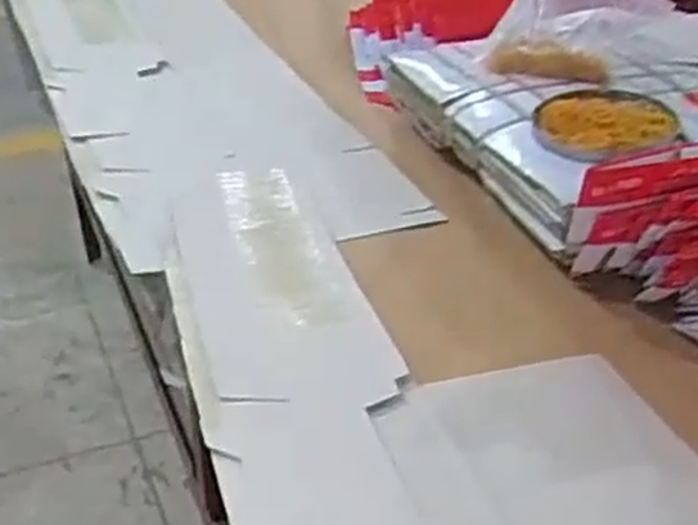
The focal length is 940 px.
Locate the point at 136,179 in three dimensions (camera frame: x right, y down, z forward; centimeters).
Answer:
(-25.5, -10.0, 115.6)

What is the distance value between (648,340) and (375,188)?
0.390 m

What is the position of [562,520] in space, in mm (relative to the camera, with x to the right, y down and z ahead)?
(154, 185, 669)

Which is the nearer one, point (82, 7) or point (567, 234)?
point (567, 234)

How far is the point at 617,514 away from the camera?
26.32 inches

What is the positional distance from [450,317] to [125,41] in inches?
34.21

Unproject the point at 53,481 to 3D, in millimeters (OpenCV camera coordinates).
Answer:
(-516, 384, 1680)

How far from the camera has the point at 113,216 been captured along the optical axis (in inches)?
43.05

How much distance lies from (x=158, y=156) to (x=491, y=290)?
48.5 centimetres

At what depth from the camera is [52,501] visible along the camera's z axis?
1.648m

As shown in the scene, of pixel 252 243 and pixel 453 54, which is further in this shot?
pixel 453 54

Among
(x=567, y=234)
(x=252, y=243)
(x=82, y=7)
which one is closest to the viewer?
(x=567, y=234)

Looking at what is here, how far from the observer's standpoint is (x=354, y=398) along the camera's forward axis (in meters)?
0.808

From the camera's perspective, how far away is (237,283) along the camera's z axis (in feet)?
3.161

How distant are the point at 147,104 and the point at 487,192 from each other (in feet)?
1.661

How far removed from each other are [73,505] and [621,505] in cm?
120.0

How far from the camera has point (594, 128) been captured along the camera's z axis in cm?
104.2

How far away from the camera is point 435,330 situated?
0.902 meters

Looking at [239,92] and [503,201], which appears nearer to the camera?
[503,201]

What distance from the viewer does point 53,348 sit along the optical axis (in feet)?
6.583

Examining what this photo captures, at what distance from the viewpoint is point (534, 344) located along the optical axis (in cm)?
88.2

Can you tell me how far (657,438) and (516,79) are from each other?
595 mm

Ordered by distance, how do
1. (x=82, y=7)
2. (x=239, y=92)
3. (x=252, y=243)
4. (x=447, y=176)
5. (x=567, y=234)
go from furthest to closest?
(x=82, y=7), (x=239, y=92), (x=447, y=176), (x=252, y=243), (x=567, y=234)
